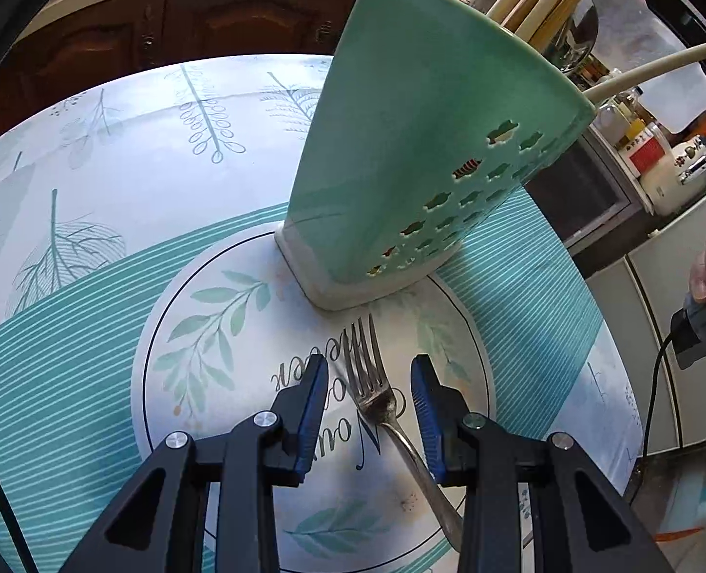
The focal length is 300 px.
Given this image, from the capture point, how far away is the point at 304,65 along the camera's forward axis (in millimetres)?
282

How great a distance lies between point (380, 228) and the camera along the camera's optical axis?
0.348 feet

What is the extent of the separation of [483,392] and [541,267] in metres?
0.162

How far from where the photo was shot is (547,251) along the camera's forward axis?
0.281 meters

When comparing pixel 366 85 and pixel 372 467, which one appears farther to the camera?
pixel 372 467

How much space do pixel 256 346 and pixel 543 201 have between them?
73.8cm

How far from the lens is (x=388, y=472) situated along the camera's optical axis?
13.5cm

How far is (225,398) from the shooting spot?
126 millimetres

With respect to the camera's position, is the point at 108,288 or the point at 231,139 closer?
the point at 108,288

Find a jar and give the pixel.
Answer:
(647, 153)

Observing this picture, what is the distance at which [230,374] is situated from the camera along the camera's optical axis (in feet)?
0.432

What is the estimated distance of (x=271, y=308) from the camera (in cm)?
15.3

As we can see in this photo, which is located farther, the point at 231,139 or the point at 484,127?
the point at 231,139

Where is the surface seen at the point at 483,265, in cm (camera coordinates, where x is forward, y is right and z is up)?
(22.6, 10.6, 1.7)

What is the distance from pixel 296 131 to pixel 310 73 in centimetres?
12.7

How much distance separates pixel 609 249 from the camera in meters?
0.499

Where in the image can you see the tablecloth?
(99, 192)

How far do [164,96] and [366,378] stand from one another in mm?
291

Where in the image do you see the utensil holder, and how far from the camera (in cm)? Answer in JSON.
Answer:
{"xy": [415, 153], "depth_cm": 7.5}

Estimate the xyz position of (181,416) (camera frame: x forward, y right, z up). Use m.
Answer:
(0.114, -0.081, -0.060)
